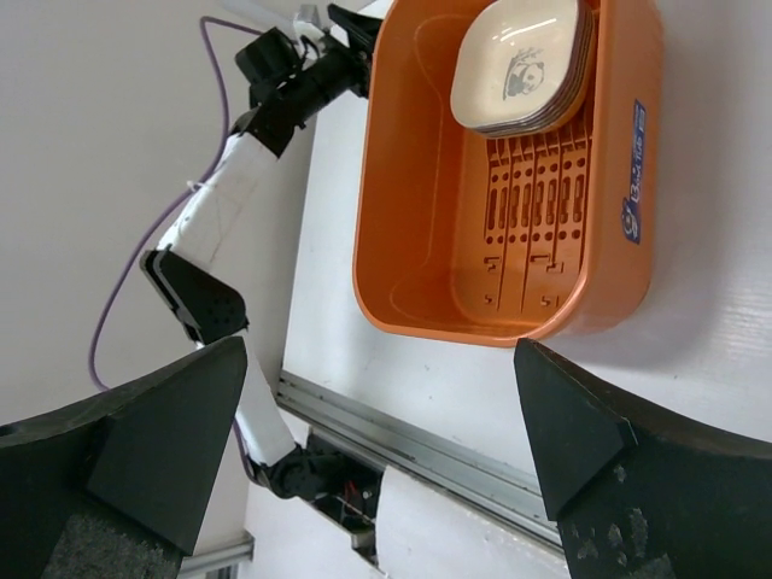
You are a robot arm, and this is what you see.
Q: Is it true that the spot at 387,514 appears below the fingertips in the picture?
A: yes
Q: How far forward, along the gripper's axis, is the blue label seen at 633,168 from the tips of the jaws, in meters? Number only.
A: 0.242
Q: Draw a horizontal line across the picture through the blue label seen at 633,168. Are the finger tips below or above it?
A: below
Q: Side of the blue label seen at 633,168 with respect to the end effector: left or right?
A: right
